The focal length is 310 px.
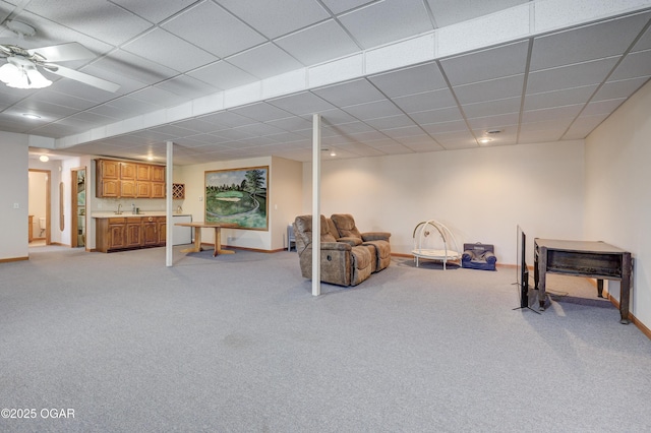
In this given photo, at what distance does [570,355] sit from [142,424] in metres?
3.23

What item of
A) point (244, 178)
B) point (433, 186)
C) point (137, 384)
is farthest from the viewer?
point (244, 178)

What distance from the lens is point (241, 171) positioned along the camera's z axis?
867 cm

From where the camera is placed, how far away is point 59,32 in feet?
8.97

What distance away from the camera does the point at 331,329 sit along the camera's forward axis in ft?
10.3

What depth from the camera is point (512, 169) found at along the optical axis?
644cm

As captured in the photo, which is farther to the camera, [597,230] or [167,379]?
[597,230]

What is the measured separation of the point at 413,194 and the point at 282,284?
13.4 feet

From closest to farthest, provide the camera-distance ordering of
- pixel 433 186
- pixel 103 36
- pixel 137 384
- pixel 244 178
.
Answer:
pixel 137 384 < pixel 103 36 < pixel 433 186 < pixel 244 178

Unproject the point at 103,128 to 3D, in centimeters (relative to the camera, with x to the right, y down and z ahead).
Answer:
(-430, -170, 603)

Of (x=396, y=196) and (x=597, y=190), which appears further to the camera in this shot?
(x=396, y=196)

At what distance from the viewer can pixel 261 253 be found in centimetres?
806

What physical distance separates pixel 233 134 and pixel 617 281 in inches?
238

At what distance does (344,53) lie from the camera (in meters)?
3.14

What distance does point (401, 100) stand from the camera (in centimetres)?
383

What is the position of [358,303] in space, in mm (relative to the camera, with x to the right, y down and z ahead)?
(425, 1117, 4004)

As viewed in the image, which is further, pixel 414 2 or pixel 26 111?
pixel 26 111

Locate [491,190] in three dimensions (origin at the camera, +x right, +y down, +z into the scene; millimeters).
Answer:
(3539, -552, 6633)

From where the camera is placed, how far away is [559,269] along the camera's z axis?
3.71 m

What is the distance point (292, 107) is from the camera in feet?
13.6

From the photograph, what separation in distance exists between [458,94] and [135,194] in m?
8.82

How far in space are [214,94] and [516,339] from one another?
15.1ft

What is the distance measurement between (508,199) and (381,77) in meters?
4.75
